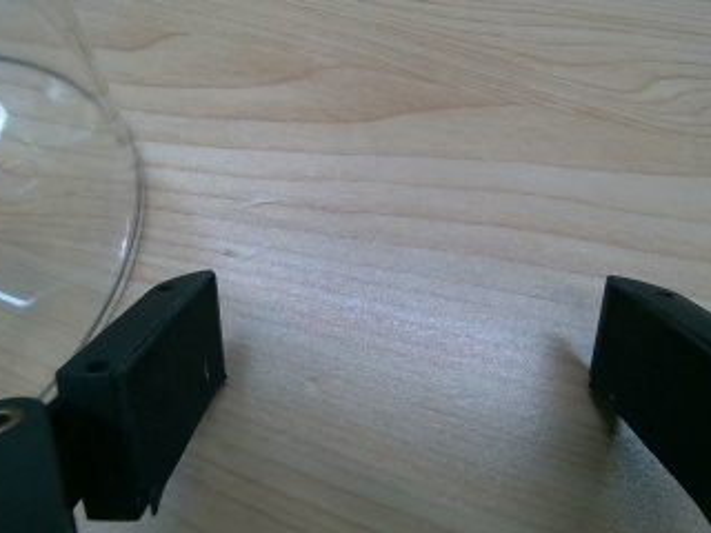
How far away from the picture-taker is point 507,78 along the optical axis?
14.6cm

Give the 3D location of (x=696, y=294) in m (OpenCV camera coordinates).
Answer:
(0.080, 0.007, 0.111)

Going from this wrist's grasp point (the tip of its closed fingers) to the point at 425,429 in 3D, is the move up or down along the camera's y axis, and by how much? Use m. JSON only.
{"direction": "down", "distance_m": 0.027}

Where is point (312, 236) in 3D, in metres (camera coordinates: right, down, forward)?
(-0.011, -0.007, 0.119)

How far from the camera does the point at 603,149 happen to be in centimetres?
13.2

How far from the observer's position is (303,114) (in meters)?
0.139

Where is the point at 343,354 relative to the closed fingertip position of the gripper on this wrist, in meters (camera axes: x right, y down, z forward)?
(-0.014, 0.013, -0.007)

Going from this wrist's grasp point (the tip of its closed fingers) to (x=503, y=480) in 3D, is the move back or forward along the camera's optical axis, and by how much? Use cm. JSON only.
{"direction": "back", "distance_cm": 1.9}

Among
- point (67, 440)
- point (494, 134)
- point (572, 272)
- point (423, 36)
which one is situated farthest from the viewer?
point (423, 36)

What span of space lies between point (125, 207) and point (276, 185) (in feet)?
0.126

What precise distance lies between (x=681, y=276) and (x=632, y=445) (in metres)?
0.044

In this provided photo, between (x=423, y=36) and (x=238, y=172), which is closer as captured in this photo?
(x=238, y=172)

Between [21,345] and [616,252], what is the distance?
139 mm

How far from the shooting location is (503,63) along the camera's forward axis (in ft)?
0.488

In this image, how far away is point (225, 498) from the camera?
92 mm

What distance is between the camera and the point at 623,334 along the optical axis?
80 mm

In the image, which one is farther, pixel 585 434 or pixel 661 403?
pixel 585 434

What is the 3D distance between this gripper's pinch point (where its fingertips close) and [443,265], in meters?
0.012

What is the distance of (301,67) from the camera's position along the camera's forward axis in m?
0.148

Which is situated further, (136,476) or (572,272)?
(572,272)

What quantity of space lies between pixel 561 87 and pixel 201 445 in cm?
13.7

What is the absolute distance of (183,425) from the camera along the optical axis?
0.244 ft

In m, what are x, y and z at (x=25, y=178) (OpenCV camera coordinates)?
(-0.087, -0.023, 0.128)

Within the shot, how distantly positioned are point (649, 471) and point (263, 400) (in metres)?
0.079

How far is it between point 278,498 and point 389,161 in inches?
3.38

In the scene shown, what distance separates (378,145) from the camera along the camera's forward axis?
0.133 meters

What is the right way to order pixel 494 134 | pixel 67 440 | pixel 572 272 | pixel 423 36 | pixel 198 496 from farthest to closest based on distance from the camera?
pixel 423 36 → pixel 494 134 → pixel 572 272 → pixel 198 496 → pixel 67 440
